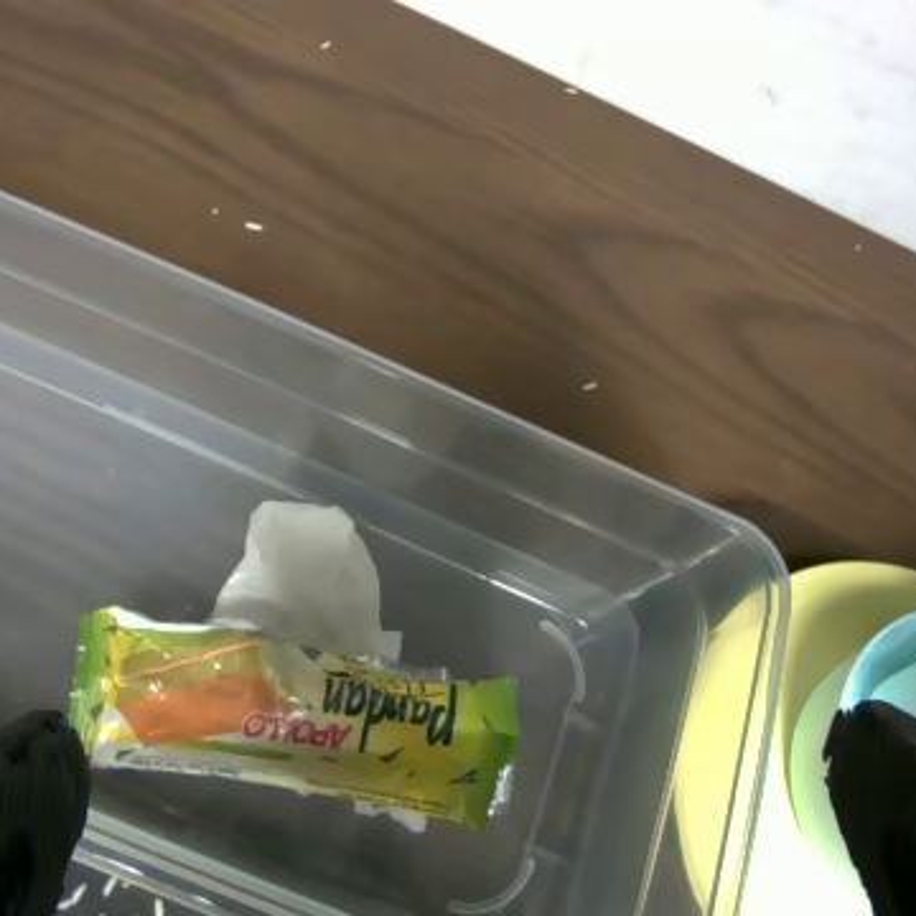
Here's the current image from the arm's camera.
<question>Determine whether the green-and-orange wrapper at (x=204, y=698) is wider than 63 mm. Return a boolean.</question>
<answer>false</answer>
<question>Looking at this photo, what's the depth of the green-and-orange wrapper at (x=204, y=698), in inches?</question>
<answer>9.5</answer>
